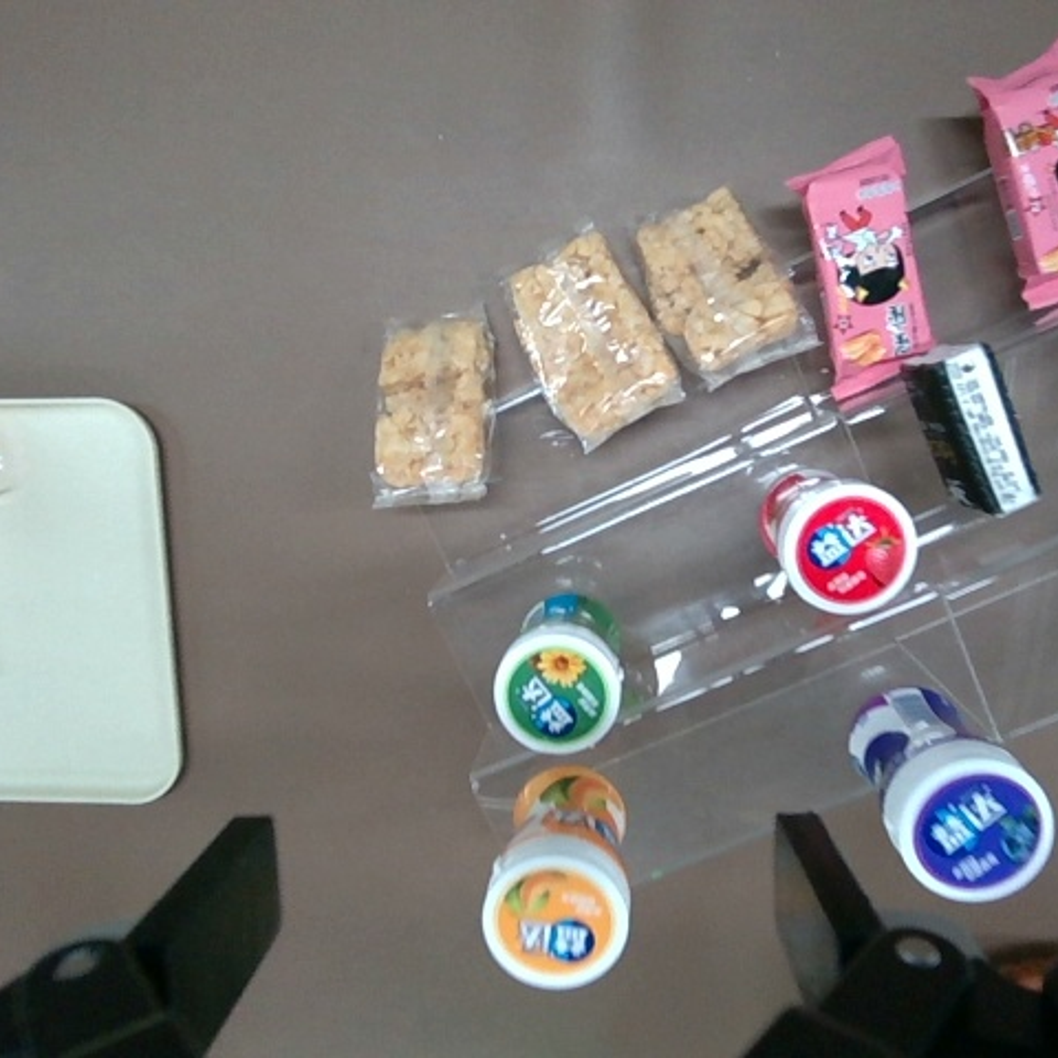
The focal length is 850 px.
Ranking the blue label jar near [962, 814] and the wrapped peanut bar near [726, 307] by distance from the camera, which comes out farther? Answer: wrapped peanut bar
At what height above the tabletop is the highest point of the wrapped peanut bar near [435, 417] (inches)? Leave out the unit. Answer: 2.1
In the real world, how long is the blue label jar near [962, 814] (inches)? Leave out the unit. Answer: 3.7
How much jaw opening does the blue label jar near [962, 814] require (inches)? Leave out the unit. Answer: 2.1
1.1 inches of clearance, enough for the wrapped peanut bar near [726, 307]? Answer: no
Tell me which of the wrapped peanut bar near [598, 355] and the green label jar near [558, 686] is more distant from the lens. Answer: wrapped peanut bar
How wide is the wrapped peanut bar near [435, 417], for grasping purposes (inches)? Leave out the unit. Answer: 2.6
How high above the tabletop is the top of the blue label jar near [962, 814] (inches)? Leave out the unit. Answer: 9.0
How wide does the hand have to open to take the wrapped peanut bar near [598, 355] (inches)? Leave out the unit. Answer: 2.8
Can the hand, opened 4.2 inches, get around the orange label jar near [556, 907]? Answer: yes
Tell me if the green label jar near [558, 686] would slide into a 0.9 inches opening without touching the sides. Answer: no
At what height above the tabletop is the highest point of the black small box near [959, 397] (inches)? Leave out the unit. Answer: 5.6
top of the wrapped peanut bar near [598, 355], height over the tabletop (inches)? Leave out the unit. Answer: 2.1
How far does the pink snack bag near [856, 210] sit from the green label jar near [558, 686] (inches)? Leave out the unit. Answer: 11.0
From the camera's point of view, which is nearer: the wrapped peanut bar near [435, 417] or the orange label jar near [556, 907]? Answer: orange label jar
